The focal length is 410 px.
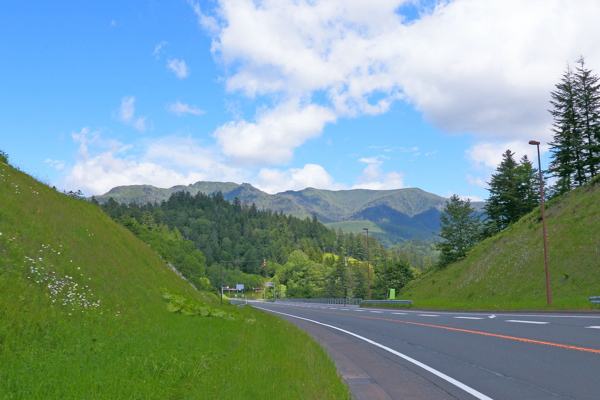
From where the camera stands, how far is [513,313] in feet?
70.6

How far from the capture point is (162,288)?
59.4ft

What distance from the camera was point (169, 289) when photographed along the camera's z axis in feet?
62.9

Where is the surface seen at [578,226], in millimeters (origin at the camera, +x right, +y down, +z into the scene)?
(22688, 2200, 32306)

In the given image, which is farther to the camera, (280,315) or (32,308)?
(280,315)

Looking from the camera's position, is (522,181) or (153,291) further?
(522,181)

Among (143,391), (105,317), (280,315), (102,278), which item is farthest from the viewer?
(280,315)

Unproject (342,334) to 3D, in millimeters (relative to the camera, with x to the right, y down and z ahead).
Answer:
(1762, 5533, 16663)

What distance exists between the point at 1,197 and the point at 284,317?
23880mm

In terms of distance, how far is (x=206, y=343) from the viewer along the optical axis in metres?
9.56

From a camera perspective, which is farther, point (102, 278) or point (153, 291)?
point (153, 291)

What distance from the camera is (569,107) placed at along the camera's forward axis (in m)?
47.8

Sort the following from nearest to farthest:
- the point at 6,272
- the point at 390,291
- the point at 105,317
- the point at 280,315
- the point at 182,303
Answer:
the point at 6,272 → the point at 105,317 → the point at 182,303 → the point at 280,315 → the point at 390,291

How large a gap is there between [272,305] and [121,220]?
32.8m

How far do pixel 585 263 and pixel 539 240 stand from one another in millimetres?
7560

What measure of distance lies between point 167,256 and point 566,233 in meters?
50.6

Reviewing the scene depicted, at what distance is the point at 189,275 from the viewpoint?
78806 millimetres

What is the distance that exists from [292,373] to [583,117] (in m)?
53.8

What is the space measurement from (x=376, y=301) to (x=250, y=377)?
43.7 metres

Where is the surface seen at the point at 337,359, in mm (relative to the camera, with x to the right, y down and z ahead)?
(958, 4088, 10357)

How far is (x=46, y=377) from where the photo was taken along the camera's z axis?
528cm

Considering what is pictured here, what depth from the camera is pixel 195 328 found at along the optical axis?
1173 cm

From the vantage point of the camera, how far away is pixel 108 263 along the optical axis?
1525 cm
